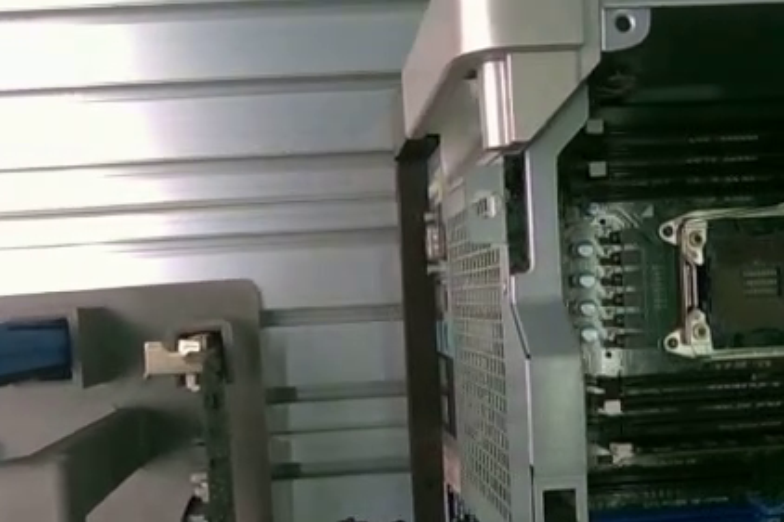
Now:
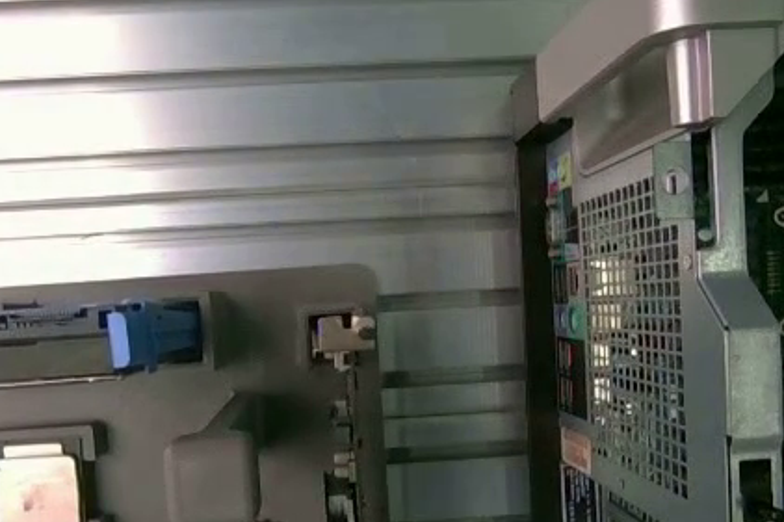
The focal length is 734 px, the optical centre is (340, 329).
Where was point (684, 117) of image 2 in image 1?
[493, 141]
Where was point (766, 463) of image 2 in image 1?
[570, 492]
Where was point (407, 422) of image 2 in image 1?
[298, 438]
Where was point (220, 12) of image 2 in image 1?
[103, 27]
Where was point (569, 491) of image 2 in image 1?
[453, 508]
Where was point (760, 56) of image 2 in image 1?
[563, 79]
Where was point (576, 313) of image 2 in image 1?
[448, 330]
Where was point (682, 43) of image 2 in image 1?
[490, 65]
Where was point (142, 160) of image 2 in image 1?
[25, 176]
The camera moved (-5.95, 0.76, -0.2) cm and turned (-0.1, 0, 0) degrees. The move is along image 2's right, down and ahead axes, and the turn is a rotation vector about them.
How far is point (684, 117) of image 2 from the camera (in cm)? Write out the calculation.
In image 1: (493, 141)
Lens distortion: small
Corrected for the turn = (493, 141) rotated by (0.1, 0, 0) degrees = (493, 140)
Disparity in x = 493 - 684 = -191 px
Pixels from centre = 493 - 340 = 153 px
Depth = (focal length × move right - pixels from centre × move ahead) / disparity = (734 × (-5.95) - 153 × (-0.2)) / (-191) = (-4367.3 - (-30.6)) / (-191) = -4336.7 / (-191) = 22.7 cm
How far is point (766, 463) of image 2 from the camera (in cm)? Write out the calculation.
In image 1: (570, 492)
Lens distortion: small
Corrected for the turn = (570, 492) rotated by (0.1, 0, 0) degrees = (570, 491)
Disparity in x = 570 - 766 = -196 px
Pixels from centre = 570 - 340 = 230 px
Depth = (focal length × move right - pixels from centre × move ahead) / disparity = (734 × (-5.95) - 230 × (-0.2)) / (-196) = (-4367.3 - (-46)) / (-196) = -4321.3 / (-196) = 22.0 cm
